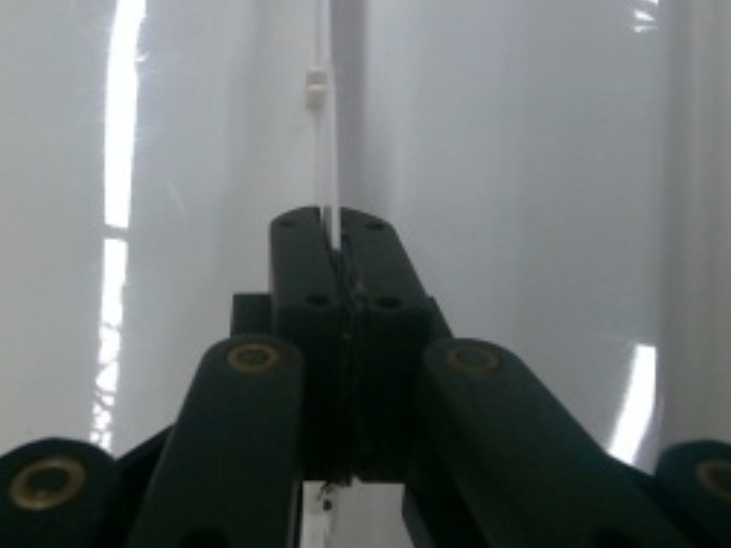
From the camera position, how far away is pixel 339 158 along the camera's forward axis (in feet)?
0.652

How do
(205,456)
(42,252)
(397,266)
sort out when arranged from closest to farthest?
(205,456), (397,266), (42,252)

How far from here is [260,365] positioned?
0.080 metres

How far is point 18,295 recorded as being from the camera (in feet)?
0.641

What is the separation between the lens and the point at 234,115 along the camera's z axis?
197mm

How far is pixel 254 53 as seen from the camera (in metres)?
0.197

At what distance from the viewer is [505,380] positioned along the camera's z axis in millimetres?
81

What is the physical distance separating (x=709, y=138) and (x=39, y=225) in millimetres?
213

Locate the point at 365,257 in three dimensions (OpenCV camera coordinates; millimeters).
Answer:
(0, -3, 119)

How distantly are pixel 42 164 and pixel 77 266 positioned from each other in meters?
0.035

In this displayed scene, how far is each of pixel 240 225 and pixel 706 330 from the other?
0.487 feet

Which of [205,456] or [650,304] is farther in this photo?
[650,304]

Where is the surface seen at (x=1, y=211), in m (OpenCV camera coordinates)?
(-0.120, -0.021, 0.194)

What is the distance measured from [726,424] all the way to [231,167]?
17.4 cm

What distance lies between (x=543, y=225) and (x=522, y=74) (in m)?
0.047

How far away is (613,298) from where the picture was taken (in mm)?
206

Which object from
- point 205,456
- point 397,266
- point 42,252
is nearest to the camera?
point 205,456

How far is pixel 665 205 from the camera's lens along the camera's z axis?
0.679ft

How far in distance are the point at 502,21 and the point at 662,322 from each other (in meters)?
0.105

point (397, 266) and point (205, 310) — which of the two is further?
point (205, 310)

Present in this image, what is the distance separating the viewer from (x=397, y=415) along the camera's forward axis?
9.3 cm

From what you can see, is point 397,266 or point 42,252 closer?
point 397,266

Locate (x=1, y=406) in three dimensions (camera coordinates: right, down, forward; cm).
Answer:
(-12.1, 4.4, 19.6)
